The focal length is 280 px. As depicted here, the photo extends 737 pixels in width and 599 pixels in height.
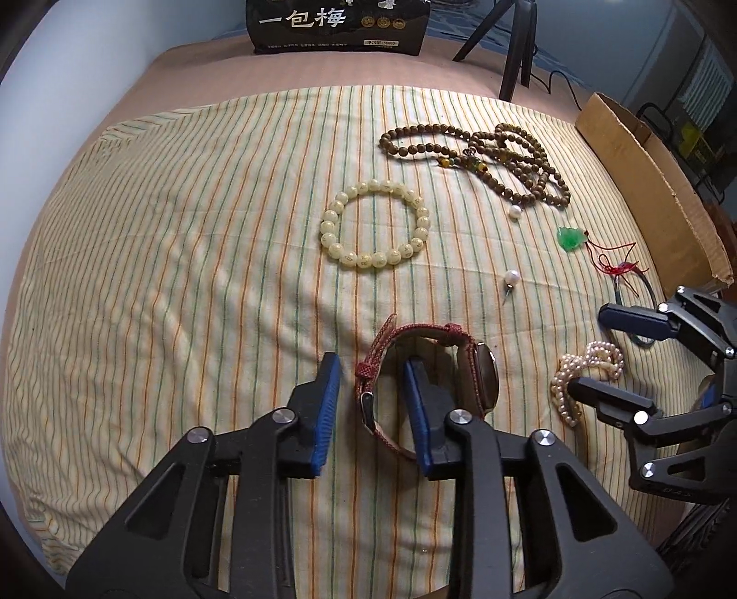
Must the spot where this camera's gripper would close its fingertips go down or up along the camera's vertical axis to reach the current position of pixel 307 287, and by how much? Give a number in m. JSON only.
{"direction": "up", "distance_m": 0.037}

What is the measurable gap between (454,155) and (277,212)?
0.126m

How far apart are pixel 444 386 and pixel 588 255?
0.147 m

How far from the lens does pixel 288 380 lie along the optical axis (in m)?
0.117

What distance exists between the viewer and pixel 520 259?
5.90 inches

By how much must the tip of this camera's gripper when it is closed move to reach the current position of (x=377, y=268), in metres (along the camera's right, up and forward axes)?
(0.004, 0.046, 0.010)

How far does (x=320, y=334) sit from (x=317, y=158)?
0.378 ft

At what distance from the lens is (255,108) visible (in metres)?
0.193

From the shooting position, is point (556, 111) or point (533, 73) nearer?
point (556, 111)

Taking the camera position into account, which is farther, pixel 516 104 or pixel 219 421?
pixel 516 104

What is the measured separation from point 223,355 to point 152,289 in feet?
0.201

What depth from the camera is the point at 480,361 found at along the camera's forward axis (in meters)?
0.106

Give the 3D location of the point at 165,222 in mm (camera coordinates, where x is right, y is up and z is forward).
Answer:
(-127, 43, 141)

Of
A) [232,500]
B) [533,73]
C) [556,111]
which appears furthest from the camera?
[533,73]

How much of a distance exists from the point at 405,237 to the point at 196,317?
0.116 meters

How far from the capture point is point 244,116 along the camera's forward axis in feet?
0.614

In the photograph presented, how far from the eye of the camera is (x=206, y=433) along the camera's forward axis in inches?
2.51

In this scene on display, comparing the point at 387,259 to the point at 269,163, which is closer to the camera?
the point at 387,259

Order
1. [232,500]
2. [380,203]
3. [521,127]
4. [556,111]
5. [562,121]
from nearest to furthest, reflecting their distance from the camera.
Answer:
[232,500], [380,203], [521,127], [562,121], [556,111]

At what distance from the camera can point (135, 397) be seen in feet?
0.333

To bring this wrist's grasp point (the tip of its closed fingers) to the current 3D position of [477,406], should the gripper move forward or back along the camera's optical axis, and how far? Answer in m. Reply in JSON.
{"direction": "back", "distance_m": 0.028}

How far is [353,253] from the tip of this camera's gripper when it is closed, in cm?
5.5

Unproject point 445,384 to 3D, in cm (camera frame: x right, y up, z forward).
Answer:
(3.5, -4.2, 12.0)

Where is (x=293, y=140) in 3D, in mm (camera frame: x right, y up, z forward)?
(-54, 107, 177)

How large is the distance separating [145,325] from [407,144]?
203 mm

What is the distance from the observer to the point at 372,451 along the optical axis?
108 mm

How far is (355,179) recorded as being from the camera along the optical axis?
164 mm
